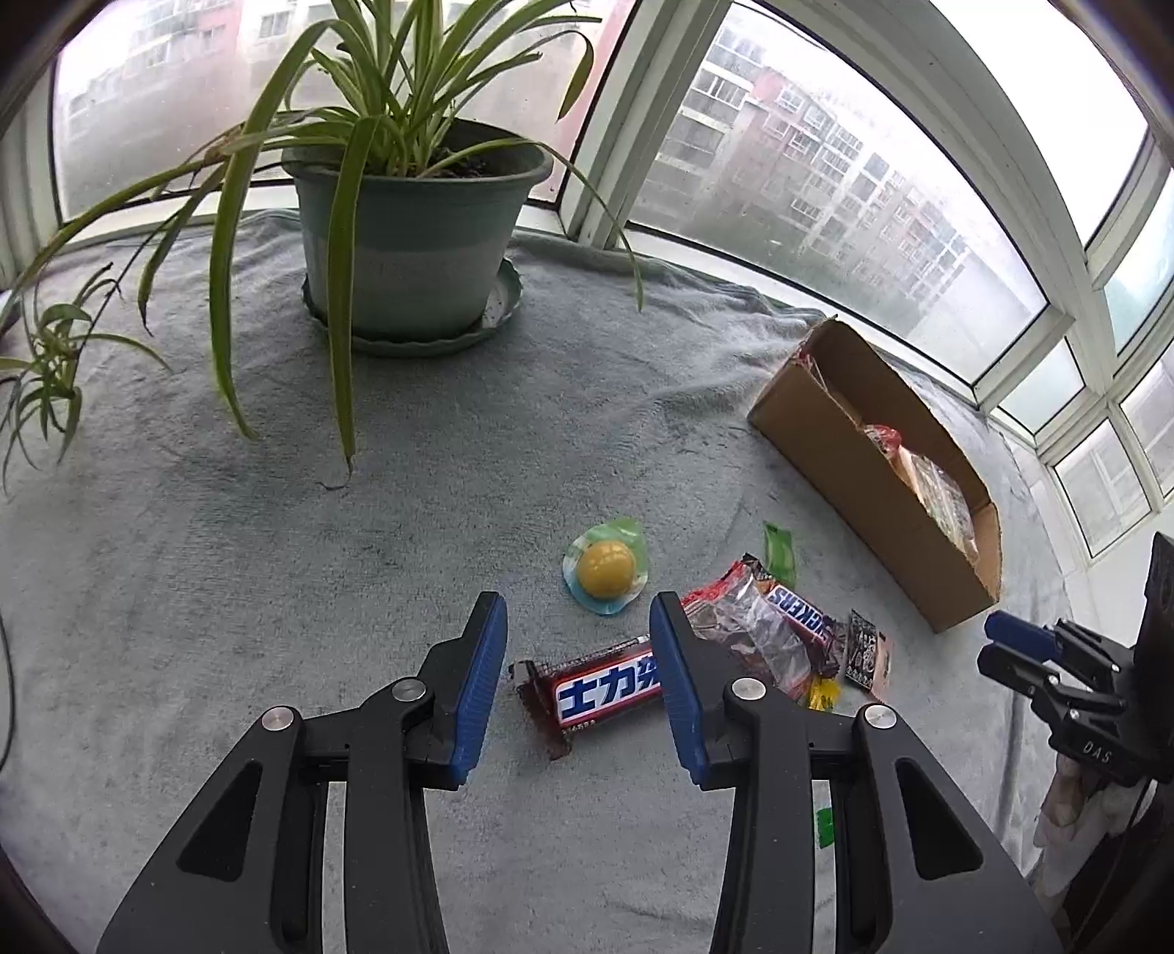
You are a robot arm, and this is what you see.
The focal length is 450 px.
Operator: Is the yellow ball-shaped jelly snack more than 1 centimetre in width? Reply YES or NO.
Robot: YES.
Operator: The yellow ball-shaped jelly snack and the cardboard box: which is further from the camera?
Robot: The cardboard box.
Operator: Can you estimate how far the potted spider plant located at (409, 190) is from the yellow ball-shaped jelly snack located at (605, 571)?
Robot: 18.6 centimetres.
